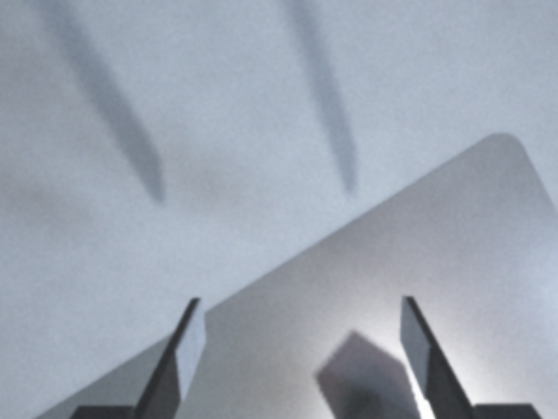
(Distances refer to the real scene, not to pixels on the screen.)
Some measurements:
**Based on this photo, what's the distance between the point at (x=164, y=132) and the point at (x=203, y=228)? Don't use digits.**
four centimetres

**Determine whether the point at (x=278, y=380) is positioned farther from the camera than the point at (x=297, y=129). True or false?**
true

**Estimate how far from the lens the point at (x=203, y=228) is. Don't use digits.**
nineteen centimetres

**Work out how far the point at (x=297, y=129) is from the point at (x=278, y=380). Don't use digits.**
twelve centimetres

